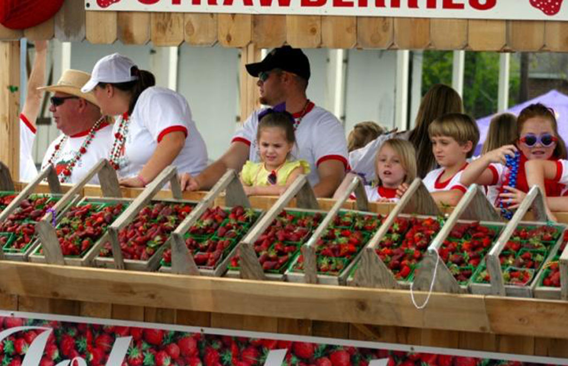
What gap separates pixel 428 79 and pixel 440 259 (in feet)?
211

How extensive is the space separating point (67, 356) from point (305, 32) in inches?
72.8

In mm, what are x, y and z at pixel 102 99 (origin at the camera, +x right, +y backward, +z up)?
(-873, -11733, 402)

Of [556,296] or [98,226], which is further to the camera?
[98,226]

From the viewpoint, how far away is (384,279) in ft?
28.2

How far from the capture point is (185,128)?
1133cm

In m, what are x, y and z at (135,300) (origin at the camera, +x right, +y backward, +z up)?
(-0.56, -9.18, -0.44)

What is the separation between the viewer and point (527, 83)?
55.5 metres

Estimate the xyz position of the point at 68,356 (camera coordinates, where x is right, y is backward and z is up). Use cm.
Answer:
(-85, -964, -68)

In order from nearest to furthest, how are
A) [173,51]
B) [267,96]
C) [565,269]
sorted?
[565,269] < [267,96] < [173,51]

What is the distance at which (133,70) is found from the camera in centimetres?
1190

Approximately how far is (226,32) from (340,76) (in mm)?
18752

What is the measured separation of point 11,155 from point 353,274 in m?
3.75

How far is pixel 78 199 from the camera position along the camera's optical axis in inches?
411

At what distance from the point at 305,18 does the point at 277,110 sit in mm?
982

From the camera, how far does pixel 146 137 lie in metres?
11.6

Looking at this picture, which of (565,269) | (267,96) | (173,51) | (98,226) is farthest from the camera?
(173,51)

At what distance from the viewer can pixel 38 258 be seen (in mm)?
9615

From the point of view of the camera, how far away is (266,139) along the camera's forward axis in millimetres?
10674

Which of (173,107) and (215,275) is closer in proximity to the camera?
(215,275)

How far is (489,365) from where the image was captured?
334 inches

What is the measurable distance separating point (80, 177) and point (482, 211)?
11.0ft
